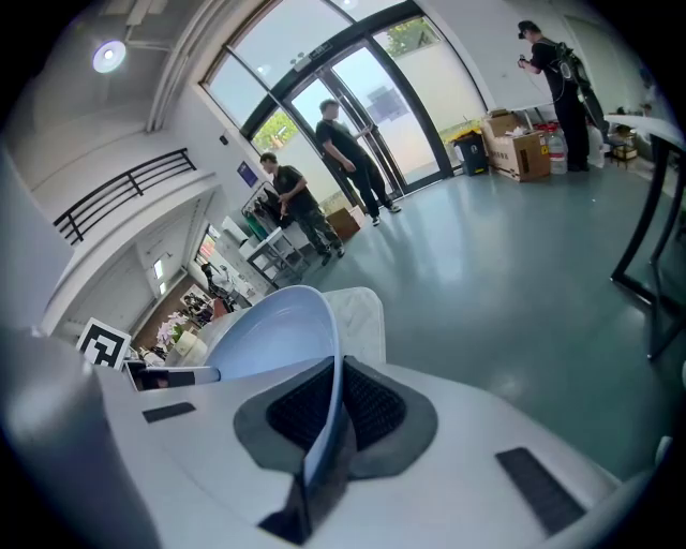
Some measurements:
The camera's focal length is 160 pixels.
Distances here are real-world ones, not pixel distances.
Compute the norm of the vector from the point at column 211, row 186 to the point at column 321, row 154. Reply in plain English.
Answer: The direct distance between the point at column 211, row 186 and the point at column 321, row 154 works out to 2.23 meters.
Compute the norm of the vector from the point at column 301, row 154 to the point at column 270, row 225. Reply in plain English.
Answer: The direct distance between the point at column 301, row 154 and the point at column 270, row 225 works out to 1.36 meters.
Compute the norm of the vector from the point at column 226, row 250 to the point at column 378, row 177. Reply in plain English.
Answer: The direct distance between the point at column 226, row 250 and the point at column 378, row 177 works out to 3.53 meters.
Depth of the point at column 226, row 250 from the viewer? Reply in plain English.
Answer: The distance between the lens and the point at column 226, row 250 is 3.28 meters.
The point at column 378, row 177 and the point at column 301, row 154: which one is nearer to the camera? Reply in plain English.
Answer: Comparing the point at column 378, row 177 with the point at column 301, row 154, the nearer to the camera is the point at column 378, row 177.
